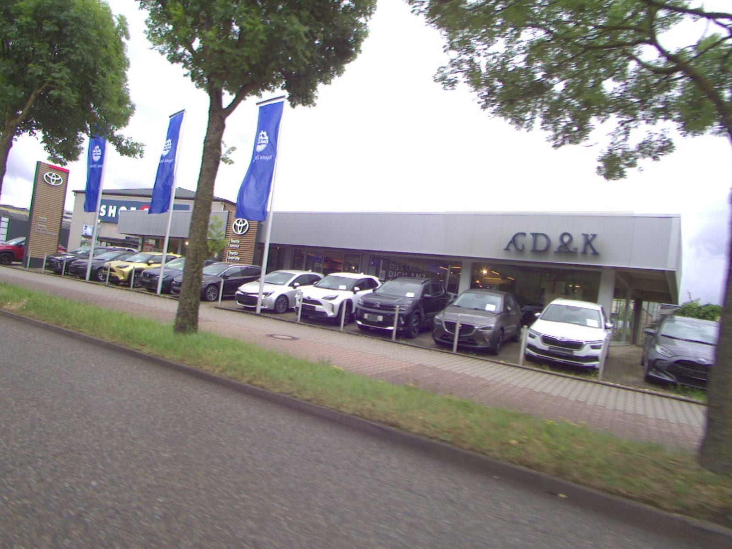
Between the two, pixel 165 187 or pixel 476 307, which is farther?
pixel 165 187

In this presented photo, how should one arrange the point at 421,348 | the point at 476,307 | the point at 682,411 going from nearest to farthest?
the point at 682,411
the point at 421,348
the point at 476,307

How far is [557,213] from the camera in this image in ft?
48.7

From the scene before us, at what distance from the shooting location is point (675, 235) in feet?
42.6

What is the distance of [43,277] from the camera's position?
1950 cm

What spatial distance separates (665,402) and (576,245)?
6.63m

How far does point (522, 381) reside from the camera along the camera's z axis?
8.61m

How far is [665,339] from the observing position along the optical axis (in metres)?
10.1

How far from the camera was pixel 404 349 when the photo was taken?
1090 cm

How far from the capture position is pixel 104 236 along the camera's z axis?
67.6 metres

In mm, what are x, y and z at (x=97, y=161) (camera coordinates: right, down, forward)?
(-12109, -4886, 20152)

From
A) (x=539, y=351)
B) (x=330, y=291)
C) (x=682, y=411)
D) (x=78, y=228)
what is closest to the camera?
(x=682, y=411)

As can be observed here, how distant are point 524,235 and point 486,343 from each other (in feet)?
17.2

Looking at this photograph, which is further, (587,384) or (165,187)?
(165,187)

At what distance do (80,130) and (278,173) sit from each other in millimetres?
5631

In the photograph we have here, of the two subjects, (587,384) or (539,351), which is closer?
(587,384)

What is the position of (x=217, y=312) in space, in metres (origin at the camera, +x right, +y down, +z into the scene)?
(-4.69, 1.15, 14.06)

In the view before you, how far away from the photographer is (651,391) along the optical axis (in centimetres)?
931

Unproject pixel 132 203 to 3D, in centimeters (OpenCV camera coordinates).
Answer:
(-3411, -996, 6545)

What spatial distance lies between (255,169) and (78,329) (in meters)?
8.78

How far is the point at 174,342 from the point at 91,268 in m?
15.7

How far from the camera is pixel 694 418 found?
728 centimetres

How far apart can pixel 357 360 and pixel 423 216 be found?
1004 cm
